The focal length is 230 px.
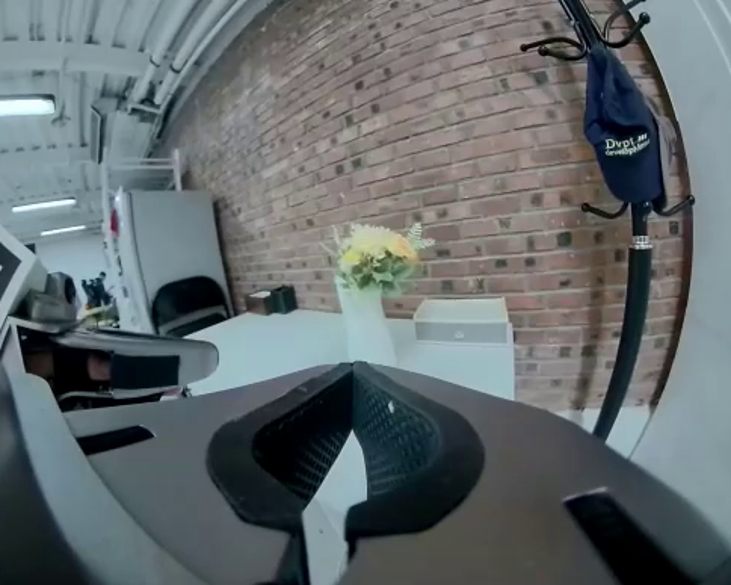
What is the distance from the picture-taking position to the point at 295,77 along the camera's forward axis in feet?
2.33

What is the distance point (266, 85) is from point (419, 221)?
3.409 feet

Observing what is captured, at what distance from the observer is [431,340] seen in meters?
0.61

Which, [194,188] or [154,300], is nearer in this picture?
[154,300]

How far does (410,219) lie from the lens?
0.71 meters

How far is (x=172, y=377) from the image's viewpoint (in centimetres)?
11.4

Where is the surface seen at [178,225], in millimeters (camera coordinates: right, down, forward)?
(-1043, -338, 1004)

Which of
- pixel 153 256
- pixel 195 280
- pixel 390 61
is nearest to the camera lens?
pixel 390 61

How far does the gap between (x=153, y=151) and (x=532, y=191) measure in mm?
3420

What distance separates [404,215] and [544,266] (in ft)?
1.50

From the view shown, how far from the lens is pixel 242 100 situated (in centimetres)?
89.3

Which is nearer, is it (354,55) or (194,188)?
(354,55)

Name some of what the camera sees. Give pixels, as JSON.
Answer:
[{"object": "coat rack", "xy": [626, 322]}]

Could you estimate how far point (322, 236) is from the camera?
35.74 inches

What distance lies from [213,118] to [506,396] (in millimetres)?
1960

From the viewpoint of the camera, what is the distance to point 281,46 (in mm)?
675

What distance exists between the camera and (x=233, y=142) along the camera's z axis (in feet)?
3.34

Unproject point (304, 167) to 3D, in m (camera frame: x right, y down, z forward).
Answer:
(-0.256, -0.524, 0.843)
